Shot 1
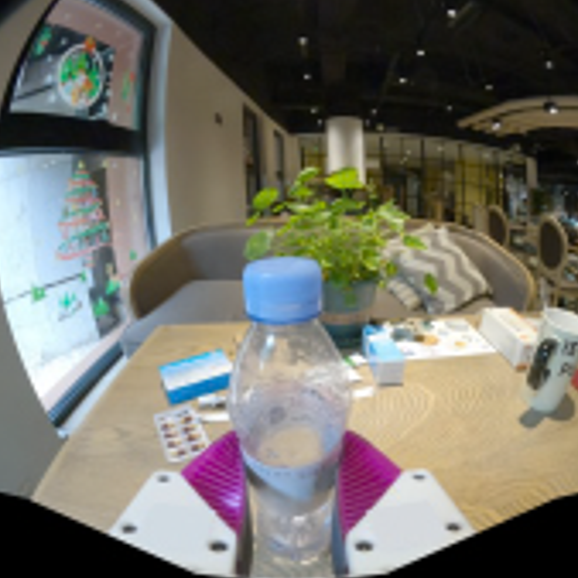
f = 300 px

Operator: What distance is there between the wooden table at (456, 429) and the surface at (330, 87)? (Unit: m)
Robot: 5.47 m.
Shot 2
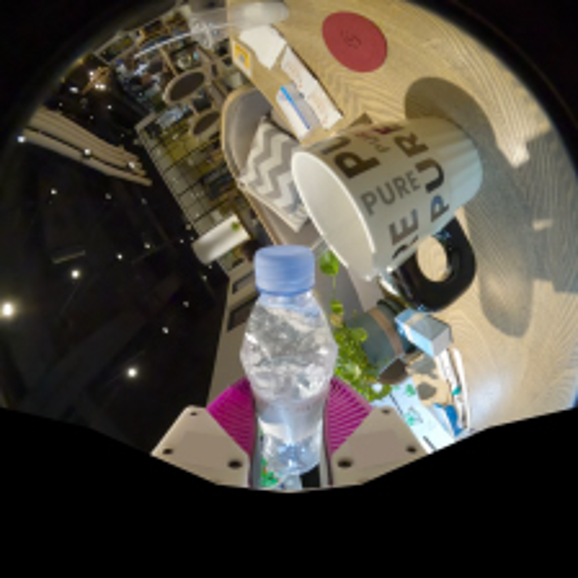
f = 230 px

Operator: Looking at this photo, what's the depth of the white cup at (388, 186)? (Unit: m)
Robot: 0.09 m.
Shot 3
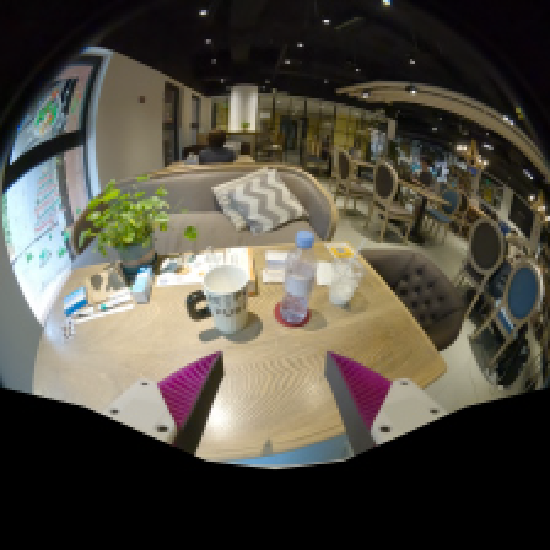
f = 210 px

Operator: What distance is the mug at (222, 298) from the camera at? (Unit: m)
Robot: 0.38 m.
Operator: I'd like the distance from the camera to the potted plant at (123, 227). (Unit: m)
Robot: 0.46 m.
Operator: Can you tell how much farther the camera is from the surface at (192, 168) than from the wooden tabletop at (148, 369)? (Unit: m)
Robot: 1.03 m.
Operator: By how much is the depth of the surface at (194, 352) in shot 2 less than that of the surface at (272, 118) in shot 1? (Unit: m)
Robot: 0.97 m.
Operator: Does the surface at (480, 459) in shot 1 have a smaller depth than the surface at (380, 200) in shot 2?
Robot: Nope.
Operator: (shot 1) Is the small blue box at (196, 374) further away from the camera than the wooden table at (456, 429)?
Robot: Yep.
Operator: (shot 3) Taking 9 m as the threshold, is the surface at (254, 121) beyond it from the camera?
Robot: Nope.
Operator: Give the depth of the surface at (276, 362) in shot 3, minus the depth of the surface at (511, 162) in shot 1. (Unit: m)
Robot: -4.50 m.
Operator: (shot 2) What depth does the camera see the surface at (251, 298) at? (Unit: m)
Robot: 4.65 m.
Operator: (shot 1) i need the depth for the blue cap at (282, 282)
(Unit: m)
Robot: 0.09 m.
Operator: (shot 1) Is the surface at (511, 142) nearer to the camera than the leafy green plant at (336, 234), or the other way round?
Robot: The leafy green plant at (336, 234).
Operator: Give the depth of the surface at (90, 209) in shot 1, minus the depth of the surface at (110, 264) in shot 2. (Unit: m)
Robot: -1.45 m.
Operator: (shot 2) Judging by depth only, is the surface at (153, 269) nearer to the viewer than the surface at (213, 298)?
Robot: Yep.
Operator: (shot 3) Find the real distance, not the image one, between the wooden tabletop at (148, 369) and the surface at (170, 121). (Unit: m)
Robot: 4.33 m.
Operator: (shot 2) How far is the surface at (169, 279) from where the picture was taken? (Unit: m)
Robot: 4.26 m.
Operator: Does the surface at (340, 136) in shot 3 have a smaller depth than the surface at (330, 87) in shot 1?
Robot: Nope.
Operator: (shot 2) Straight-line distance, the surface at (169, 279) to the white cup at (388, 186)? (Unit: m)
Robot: 4.91 m.
